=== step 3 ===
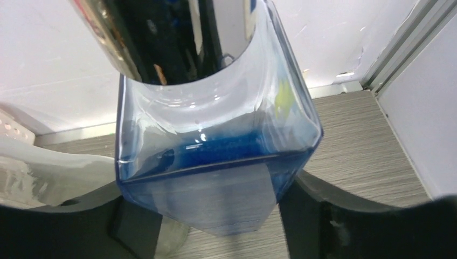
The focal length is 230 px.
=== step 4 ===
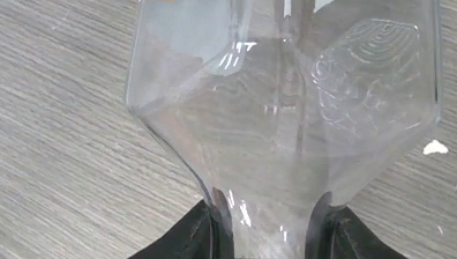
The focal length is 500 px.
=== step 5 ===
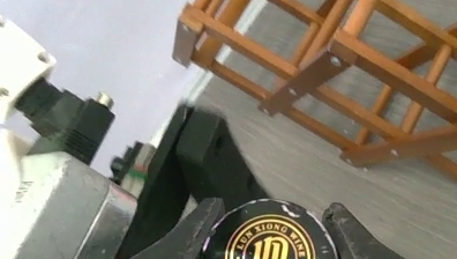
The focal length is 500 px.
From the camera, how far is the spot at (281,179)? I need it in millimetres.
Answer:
579
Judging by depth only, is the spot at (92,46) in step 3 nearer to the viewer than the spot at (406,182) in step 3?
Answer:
yes
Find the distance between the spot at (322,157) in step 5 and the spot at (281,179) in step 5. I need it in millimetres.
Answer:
54
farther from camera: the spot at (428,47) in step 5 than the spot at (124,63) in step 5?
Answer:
no
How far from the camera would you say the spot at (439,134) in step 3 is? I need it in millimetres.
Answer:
311
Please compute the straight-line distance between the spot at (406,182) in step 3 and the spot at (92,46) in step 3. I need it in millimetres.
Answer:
438
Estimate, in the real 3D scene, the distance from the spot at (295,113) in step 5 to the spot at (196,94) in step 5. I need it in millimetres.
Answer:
228
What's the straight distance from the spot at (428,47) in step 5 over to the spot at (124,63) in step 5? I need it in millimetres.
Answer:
444
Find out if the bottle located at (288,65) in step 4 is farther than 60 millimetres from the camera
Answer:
yes
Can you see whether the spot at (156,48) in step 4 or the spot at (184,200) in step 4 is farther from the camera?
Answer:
spot at (184,200) in step 4
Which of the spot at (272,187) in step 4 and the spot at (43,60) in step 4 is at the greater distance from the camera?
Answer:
spot at (43,60) in step 4
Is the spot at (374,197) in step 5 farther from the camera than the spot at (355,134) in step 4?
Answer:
yes
